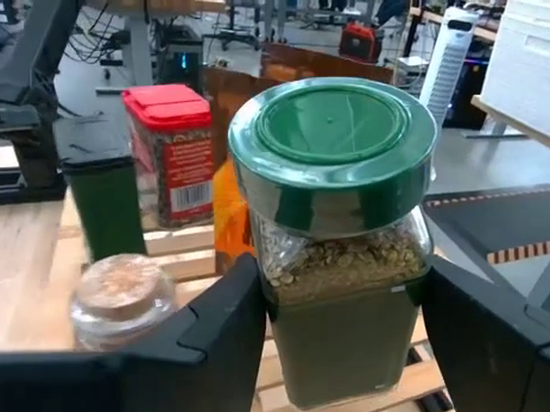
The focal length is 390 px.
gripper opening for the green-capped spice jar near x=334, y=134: 1.6 in
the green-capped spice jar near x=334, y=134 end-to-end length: 3.6 in
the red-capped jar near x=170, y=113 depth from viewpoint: 9.1 in
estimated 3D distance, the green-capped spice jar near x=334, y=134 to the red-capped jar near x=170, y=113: 6.9 in
